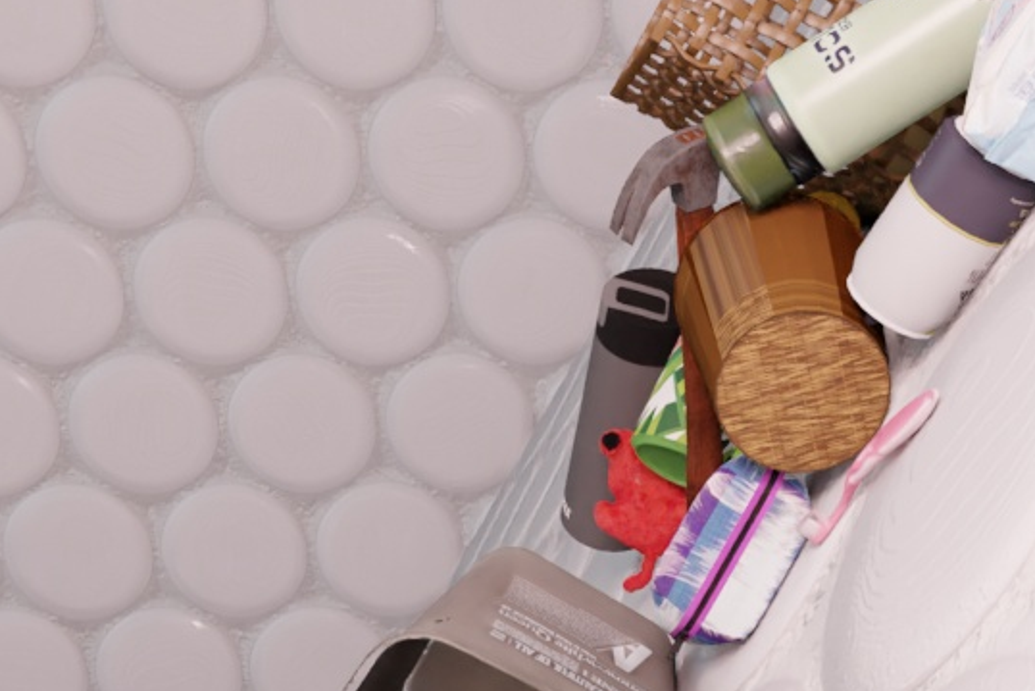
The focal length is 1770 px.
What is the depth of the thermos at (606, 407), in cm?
144.8
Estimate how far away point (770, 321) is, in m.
0.996
